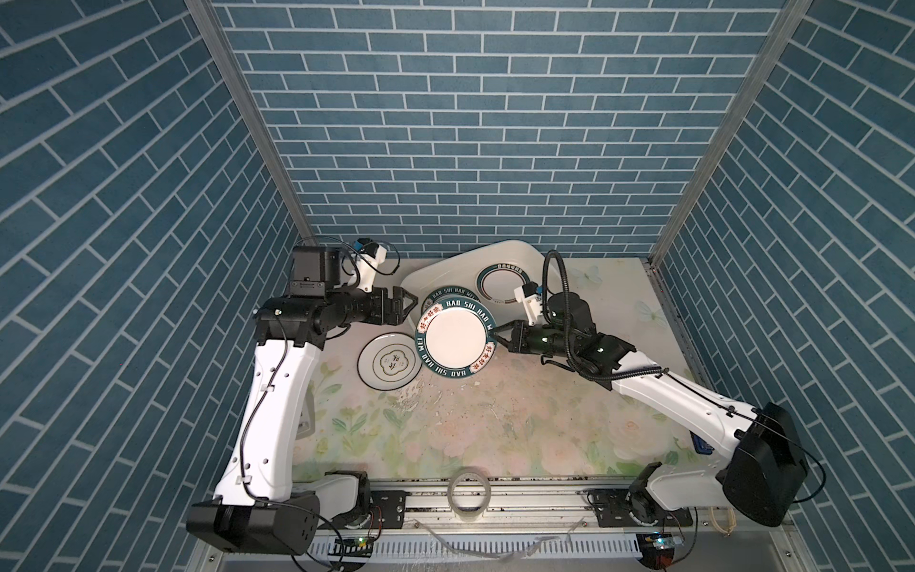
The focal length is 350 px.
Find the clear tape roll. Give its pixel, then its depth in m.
(464, 516), 0.723 m
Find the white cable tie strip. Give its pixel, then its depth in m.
(567, 536), 0.725 m
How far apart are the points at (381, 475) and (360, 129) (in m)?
0.857
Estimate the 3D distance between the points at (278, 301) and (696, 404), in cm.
57.9
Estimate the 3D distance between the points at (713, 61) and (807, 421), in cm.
80.2
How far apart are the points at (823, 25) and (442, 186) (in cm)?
88.1
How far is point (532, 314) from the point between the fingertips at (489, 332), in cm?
11.0
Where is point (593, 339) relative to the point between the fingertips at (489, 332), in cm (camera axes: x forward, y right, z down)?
-14.9, 17.7, -0.7
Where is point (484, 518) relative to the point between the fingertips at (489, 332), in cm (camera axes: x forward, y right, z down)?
-2.0, -1.0, 39.3
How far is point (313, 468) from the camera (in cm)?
81.2
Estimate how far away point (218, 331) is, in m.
0.767
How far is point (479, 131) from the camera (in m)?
0.919
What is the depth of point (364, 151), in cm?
95.8
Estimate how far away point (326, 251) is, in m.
0.518
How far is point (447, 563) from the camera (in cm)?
69.6
